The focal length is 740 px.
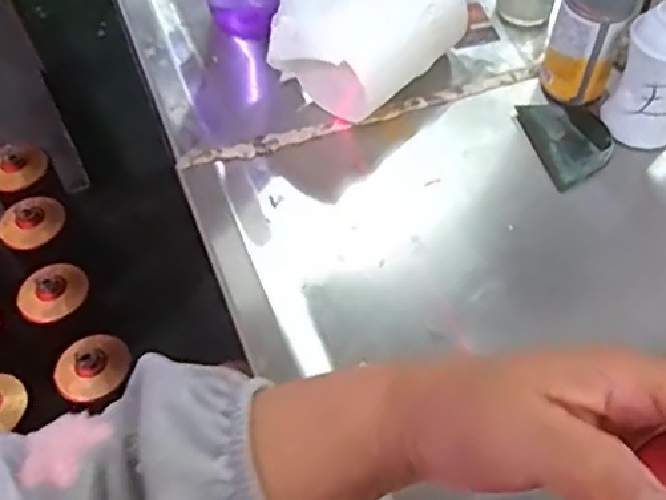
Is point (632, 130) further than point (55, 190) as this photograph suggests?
No

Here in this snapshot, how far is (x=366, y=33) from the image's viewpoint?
0.533 m

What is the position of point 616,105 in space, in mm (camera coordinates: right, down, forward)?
(215, -109, 536)

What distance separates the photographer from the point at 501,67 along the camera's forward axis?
60.7 cm

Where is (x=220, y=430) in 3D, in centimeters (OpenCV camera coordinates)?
(-4.1, 6.7, 28.5)

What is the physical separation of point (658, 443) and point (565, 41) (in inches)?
14.52

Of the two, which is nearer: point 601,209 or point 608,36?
point 608,36

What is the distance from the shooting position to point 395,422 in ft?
0.901

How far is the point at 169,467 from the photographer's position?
0.273m

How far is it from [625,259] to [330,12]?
0.304 metres

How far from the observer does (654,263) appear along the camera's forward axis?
572mm

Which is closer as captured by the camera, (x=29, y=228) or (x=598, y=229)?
(x=598, y=229)

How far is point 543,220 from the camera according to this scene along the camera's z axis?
59.8 cm

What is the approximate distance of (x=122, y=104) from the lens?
1.665m

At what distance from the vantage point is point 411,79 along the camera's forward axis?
57.0 cm

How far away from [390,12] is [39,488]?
0.400m

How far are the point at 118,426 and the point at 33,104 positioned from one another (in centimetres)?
128.3

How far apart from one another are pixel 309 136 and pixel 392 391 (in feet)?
1.028

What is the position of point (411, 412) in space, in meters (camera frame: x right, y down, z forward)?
(0.030, 0.060, 0.271)

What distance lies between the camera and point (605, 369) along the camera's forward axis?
0.238 meters

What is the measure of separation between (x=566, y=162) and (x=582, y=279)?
12.2cm

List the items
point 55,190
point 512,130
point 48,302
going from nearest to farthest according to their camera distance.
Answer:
point 512,130
point 48,302
point 55,190

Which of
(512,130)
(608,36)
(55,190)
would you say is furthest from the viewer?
(55,190)
